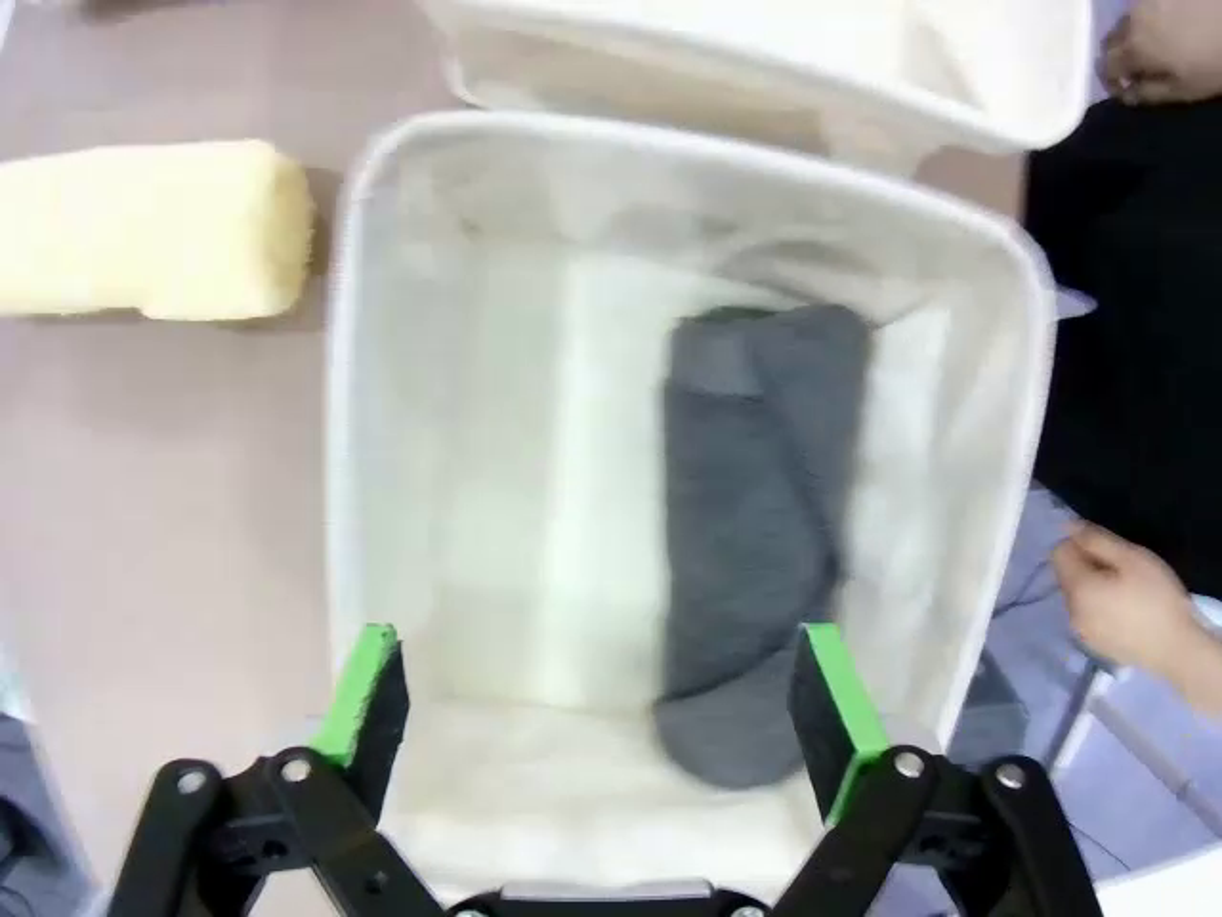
Question: Am I right that the dark grey towel is wider than 3.6 cm? True or false?
Answer: true

Question: Could you estimate how far the dark grey towel is from the camera in centimetres? Digits only.
Answer: 24.6

